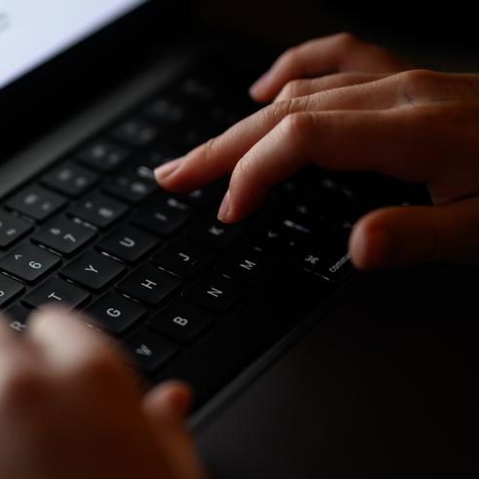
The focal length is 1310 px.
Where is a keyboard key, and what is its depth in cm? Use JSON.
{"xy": [244, 335], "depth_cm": 47.5}
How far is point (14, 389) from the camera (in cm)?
38.6
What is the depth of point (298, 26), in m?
0.678
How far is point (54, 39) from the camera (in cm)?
57.1
